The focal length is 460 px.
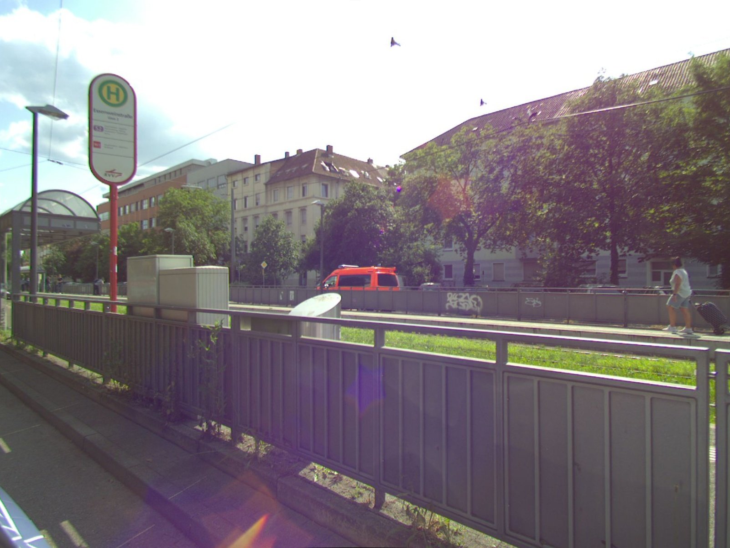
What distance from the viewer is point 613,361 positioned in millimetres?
8121

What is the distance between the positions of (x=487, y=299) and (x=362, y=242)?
64.2 feet

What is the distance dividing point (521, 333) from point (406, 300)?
597 centimetres

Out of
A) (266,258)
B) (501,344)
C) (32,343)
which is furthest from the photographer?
(266,258)

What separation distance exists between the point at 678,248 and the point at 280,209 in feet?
169

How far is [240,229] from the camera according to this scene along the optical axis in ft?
230

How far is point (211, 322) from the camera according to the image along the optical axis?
3.93m

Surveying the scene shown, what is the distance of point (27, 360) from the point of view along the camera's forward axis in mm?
7276

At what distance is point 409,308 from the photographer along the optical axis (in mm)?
16647

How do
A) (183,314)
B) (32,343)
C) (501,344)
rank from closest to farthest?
(183,314) < (32,343) < (501,344)

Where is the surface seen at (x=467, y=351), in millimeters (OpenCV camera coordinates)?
(2069, 1508, 9198)

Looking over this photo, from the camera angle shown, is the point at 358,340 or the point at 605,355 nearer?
the point at 605,355

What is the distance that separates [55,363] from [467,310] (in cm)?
1150

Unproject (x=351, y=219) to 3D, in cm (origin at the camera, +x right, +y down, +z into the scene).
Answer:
(-99, -377, 3262)

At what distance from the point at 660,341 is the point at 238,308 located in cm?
915

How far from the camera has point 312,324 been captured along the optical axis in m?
16.2

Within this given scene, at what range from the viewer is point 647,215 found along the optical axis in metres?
21.2

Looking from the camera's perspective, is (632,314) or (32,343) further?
(632,314)

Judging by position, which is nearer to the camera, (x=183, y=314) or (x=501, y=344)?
(x=183, y=314)

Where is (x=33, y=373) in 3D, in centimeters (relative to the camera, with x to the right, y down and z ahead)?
(-481, 141, 655)

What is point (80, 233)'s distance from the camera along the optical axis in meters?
10.9

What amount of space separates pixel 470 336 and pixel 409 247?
1966cm

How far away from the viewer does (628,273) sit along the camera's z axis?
34.7m
